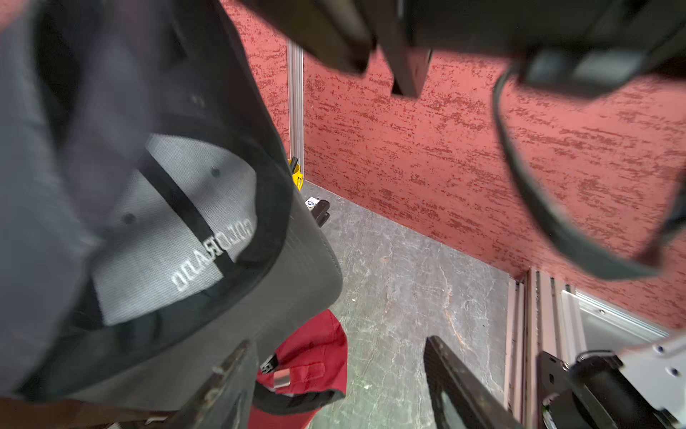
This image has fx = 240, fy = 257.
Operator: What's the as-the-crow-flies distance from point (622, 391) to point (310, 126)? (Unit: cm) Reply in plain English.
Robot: 78.0 centimetres
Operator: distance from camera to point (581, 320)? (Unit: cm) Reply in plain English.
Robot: Around 48.4 centimetres.
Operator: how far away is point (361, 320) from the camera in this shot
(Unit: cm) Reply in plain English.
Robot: The depth is 44.6 centimetres.
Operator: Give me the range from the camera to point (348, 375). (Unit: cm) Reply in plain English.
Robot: 37.3 centimetres, roughly.
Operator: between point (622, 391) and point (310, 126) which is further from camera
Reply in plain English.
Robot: I'd go with point (310, 126).
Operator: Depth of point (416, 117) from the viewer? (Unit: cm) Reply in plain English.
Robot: Approximately 57.9 centimetres.
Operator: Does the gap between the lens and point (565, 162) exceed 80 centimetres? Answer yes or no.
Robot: No.
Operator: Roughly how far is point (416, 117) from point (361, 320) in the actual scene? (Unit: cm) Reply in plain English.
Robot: Around 44.5 centimetres, point to point.
